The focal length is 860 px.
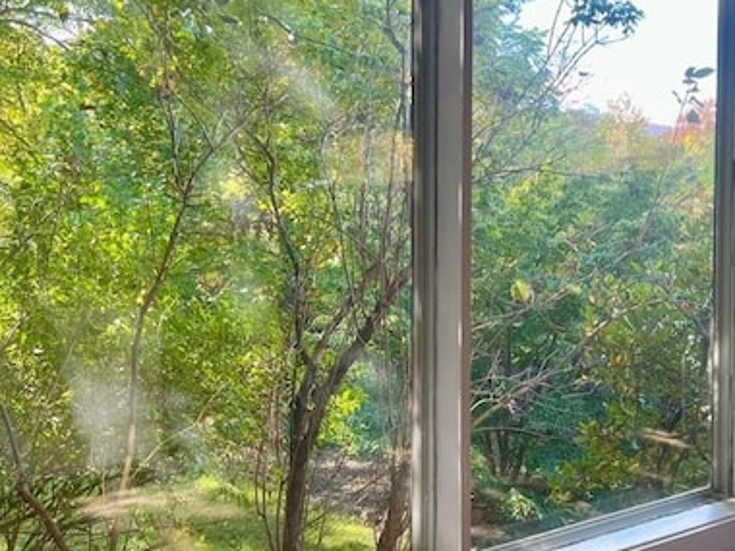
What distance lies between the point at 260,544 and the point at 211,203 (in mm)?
751

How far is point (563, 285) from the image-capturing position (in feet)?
7.57

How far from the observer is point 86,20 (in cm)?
168

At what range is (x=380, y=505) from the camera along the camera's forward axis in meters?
2.09

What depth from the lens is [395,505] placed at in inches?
82.8

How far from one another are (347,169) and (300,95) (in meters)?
0.19

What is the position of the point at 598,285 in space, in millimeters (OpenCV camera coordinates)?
(650, 27, 2373)

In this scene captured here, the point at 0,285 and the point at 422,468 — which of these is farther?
the point at 422,468

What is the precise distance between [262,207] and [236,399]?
0.41 metres

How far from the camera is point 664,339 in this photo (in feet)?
8.27

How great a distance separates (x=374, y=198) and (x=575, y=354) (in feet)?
2.49

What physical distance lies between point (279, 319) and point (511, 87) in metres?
0.83

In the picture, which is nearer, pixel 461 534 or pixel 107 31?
pixel 107 31

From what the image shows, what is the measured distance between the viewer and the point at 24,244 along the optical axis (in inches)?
64.9

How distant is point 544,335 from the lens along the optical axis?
7.48 ft

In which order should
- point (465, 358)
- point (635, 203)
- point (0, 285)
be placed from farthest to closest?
point (635, 203)
point (465, 358)
point (0, 285)

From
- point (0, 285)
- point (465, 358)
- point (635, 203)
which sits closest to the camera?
point (0, 285)

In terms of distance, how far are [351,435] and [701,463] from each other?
49.6 inches

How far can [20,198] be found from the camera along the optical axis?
1641 millimetres

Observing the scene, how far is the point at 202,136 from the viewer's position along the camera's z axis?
1.80 metres

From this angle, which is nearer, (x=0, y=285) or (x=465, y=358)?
(x=0, y=285)

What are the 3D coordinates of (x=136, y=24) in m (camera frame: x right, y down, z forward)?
(-0.45, -0.49, 1.73)

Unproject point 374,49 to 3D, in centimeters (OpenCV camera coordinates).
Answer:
(2, -52, 199)
